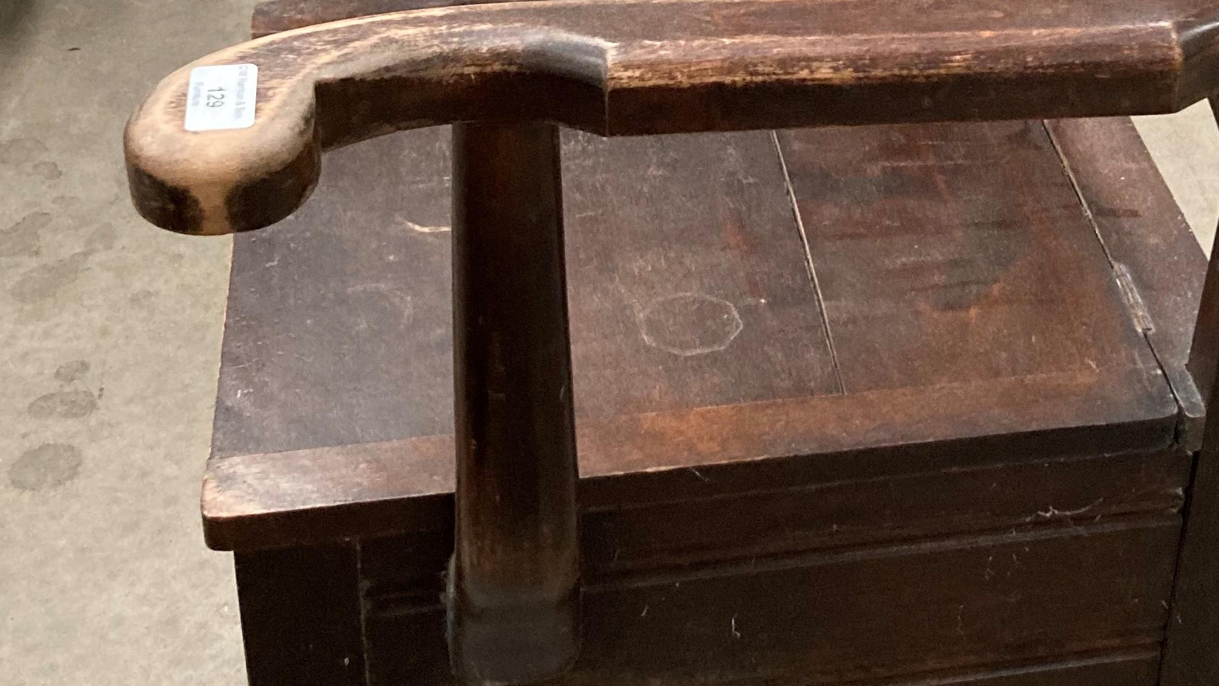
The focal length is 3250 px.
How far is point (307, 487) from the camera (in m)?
1.393
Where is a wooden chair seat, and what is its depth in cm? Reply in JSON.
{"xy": [751, 429], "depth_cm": 143.4}
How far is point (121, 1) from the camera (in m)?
2.691
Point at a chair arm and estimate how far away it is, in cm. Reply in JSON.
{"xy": [758, 62], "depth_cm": 125.0}
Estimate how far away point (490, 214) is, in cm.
131.4
